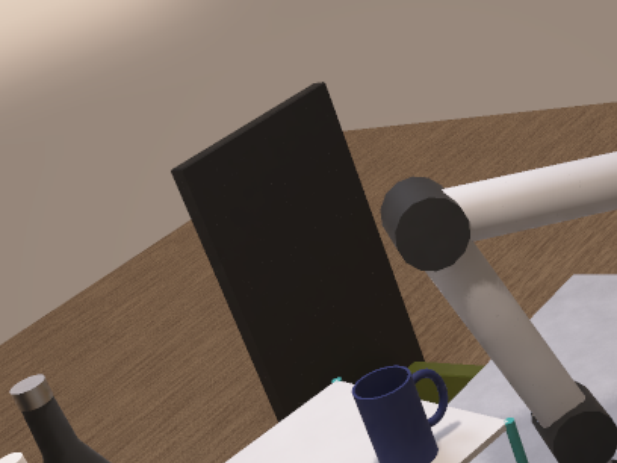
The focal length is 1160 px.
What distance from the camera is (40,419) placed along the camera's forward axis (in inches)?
38.12

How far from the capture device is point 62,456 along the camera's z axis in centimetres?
97.8

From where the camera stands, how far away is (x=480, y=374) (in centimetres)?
196.9

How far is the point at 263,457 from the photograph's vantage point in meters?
1.35
